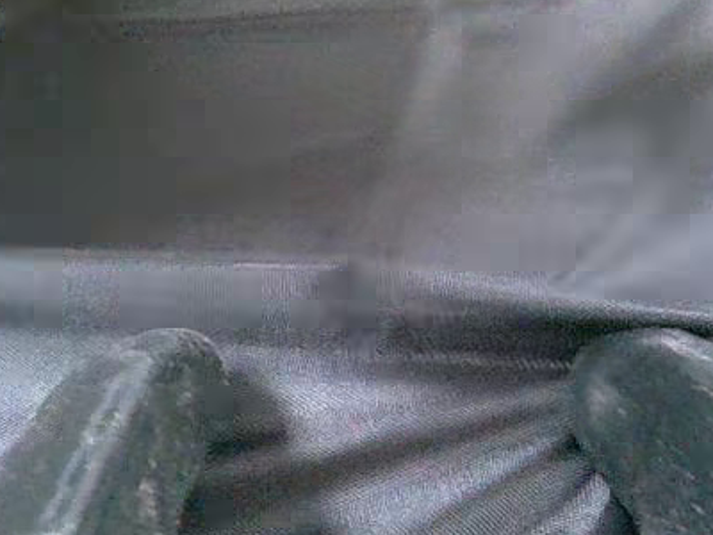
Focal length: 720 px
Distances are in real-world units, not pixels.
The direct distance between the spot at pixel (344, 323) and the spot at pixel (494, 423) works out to 0.027 meters.
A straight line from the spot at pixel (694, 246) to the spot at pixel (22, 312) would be 0.106 meters long.
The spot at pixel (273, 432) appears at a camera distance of 0.104 meters.
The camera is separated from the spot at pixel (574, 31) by 0.160 meters.
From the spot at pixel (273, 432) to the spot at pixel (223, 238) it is 0.036 meters.
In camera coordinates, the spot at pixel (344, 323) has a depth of 0.110 meters.
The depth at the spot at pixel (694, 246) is 0.110 meters.
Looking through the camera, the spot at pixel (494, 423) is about 0.103 meters away.
